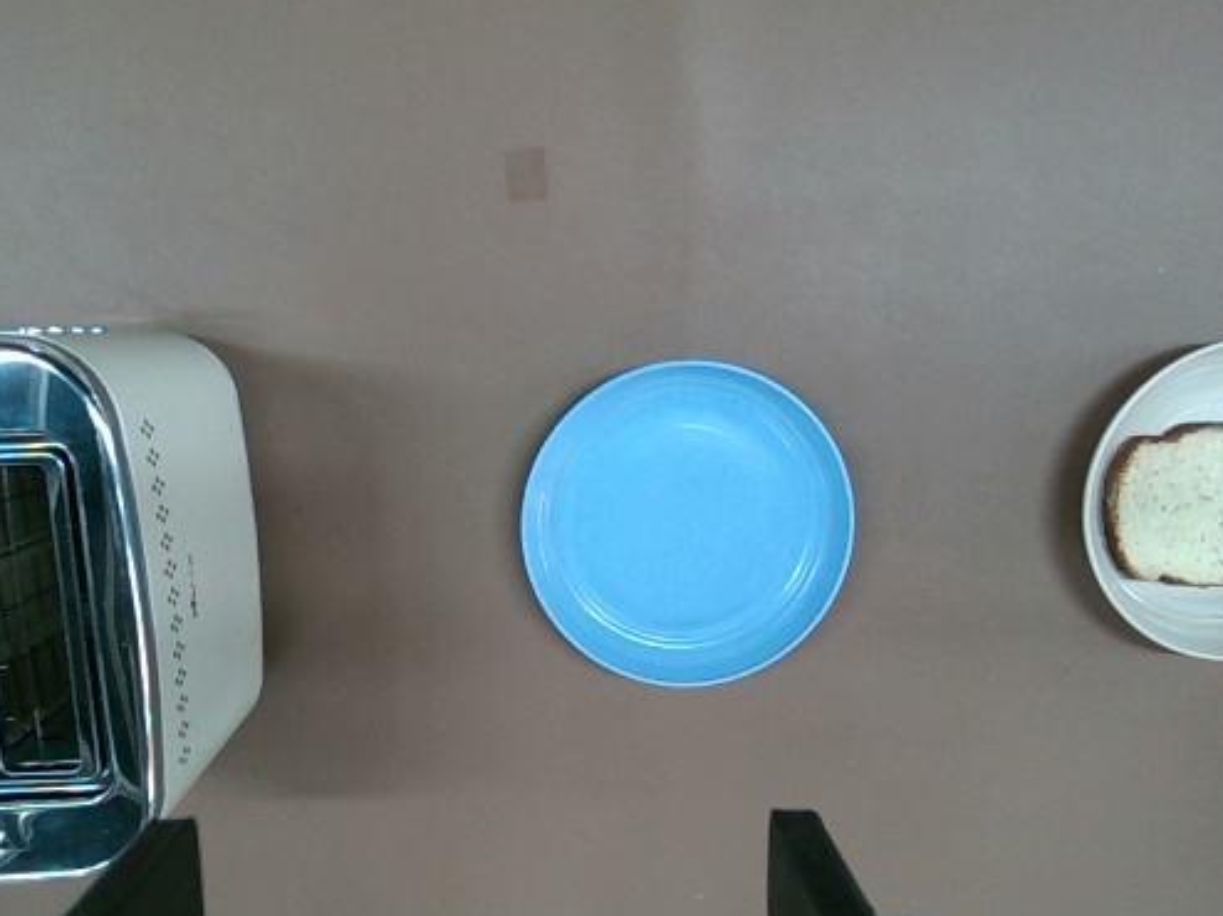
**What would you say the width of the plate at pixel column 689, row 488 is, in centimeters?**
19.8 cm

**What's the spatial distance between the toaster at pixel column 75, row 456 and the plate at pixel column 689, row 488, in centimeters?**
33.8 cm

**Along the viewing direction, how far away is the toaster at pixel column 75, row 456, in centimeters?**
40.4 cm

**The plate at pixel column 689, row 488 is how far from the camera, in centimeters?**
58.4 cm

